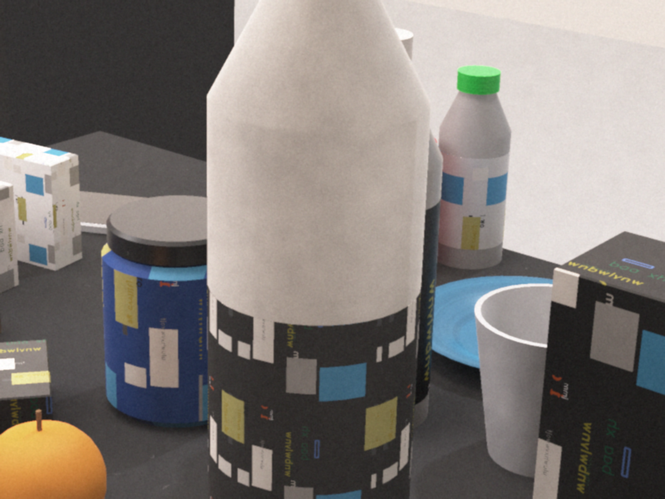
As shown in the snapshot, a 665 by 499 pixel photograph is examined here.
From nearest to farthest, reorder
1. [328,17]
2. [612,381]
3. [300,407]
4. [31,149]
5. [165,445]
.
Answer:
1. [328,17]
2. [300,407]
3. [612,381]
4. [165,445]
5. [31,149]

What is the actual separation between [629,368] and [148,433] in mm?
296

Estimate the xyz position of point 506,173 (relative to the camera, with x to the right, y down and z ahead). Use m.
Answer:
(0.123, -0.054, 1.004)

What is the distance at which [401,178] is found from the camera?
21.20 inches

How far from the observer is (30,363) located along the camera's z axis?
0.78 metres

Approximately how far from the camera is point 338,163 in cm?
52.2

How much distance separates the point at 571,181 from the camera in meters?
4.02

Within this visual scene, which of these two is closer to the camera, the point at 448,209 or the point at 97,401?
the point at 97,401

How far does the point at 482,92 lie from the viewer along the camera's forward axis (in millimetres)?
978

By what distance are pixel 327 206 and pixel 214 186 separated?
1.98 inches

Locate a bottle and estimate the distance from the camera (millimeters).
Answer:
(474,172), 988 millimeters

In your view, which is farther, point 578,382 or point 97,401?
point 97,401

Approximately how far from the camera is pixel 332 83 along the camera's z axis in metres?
0.52

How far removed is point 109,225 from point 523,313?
0.23 metres

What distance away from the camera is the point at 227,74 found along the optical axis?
1.776 ft

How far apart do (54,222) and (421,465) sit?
35.1 cm

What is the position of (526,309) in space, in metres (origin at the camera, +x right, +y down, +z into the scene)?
(0.107, 0.033, 0.780)

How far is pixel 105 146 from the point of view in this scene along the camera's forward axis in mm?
1258
